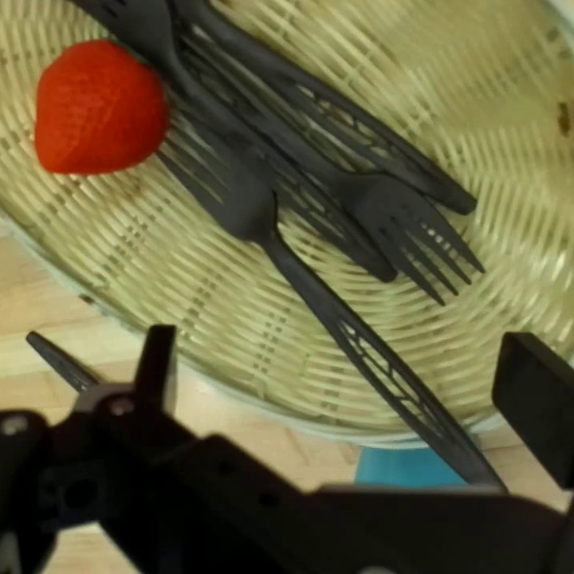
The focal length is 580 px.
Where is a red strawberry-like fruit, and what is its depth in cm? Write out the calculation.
Position in the image: (100, 108)
Endpoints: (102, 39), (102, 174)
Span in pixels = 174 - 39 = 135 px
Physical span ≈ 4.4 cm
Distance from the camera = focal length * physical span / span in pixels = 580 * 4.4 / 135 = 18.9 cm
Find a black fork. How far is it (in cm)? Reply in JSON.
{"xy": [315, 290], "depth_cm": 20.8}
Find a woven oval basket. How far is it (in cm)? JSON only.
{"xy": [517, 144], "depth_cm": 19.4}
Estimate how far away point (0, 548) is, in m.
0.08
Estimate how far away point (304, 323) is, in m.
0.23
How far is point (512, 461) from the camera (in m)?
0.26
